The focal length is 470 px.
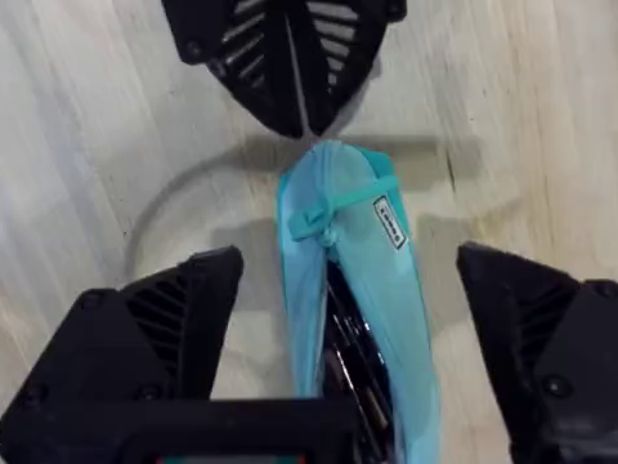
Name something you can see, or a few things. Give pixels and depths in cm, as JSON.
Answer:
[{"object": "bag", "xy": [361, 279], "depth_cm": 23.2}]

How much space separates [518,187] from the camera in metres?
0.323

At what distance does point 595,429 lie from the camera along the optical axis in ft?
0.316

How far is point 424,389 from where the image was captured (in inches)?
10.49

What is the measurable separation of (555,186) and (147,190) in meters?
0.282

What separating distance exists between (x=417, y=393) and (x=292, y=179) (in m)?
0.140

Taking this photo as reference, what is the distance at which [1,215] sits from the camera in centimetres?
32.2

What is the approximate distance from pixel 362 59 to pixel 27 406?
156 millimetres

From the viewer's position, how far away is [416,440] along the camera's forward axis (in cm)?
26.1

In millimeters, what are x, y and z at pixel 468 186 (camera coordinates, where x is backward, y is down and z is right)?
(-322, -32, 111)

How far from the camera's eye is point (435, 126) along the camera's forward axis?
31.3 cm

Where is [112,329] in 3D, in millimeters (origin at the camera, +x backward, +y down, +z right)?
(-130, 26, -52)

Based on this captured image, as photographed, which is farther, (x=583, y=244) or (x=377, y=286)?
(x=583, y=244)

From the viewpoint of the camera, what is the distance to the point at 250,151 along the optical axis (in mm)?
315

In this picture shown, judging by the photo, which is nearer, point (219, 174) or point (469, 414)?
point (219, 174)

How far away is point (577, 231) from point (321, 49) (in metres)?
0.250

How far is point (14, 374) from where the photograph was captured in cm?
34.6

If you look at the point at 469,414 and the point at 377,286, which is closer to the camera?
the point at 377,286
